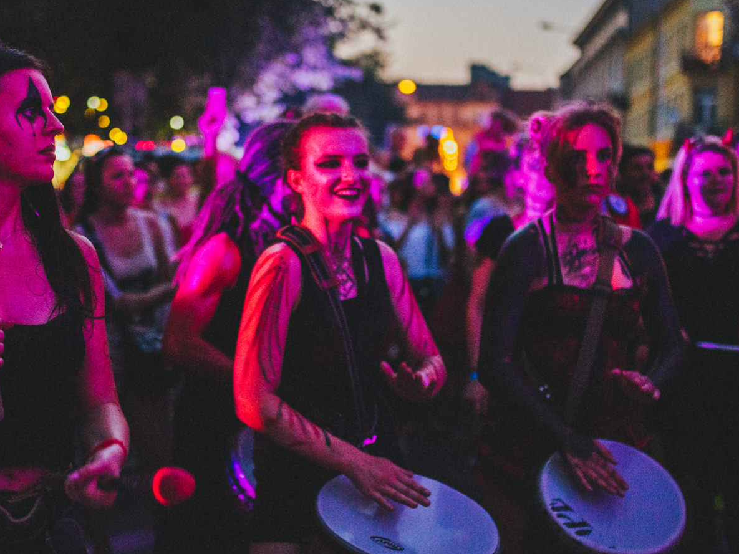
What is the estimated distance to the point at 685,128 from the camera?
19.9 meters

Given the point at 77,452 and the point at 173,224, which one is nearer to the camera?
the point at 77,452

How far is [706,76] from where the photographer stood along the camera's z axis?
48.0 metres

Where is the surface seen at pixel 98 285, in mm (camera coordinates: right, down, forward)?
(-649, 21, 2320)

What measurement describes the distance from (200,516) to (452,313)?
3.16 m

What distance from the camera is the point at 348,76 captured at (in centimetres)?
3027

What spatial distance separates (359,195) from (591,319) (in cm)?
86

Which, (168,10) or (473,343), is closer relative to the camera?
(473,343)

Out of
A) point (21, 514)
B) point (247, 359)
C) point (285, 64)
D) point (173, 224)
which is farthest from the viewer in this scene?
point (285, 64)

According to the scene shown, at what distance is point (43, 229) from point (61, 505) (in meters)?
0.64

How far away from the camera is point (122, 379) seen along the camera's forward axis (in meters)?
5.34

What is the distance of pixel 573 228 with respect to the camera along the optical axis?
10.7ft

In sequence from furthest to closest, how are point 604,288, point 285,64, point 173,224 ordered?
point 285,64, point 173,224, point 604,288

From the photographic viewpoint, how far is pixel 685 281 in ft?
15.2

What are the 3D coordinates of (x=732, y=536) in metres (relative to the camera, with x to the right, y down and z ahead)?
(1.57, 1.13, 4.28)

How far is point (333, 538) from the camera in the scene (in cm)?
234

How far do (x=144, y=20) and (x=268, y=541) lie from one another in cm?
2106

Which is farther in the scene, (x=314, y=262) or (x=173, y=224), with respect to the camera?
(x=173, y=224)

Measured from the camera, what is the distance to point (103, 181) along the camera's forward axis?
5.63 meters

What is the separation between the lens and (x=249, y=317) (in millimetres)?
2684

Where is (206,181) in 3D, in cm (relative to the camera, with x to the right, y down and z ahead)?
(-95, -55, 565)

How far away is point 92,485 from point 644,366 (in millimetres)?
3878

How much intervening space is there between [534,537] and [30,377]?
4.90 feet
